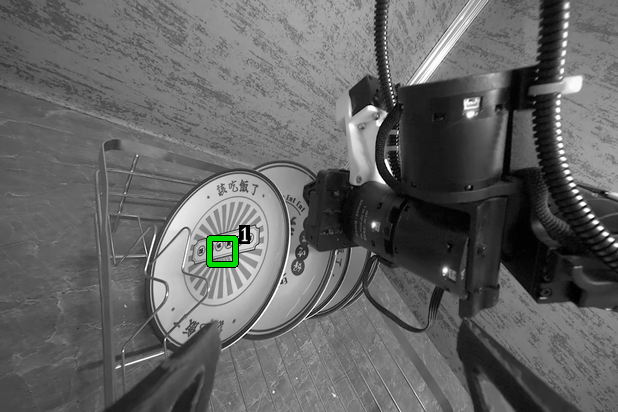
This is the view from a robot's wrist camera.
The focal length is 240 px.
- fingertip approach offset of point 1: 15.0 centimeters
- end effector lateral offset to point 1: left: 12.4 centimeters
